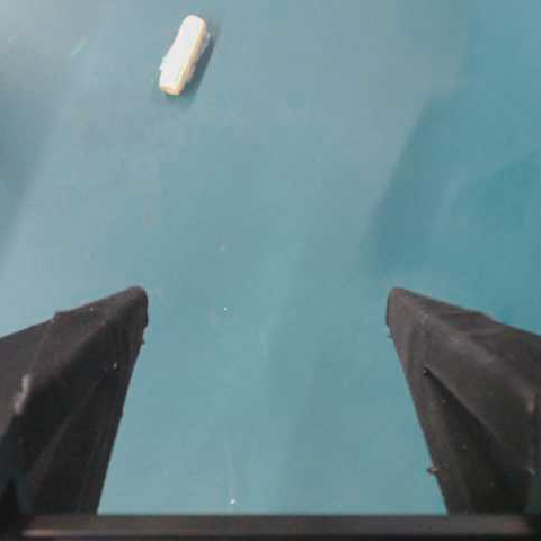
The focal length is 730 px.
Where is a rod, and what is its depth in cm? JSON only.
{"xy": [184, 53], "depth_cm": 24.1}
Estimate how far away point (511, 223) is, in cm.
25.4
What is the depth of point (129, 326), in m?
0.14
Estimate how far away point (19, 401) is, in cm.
9.2
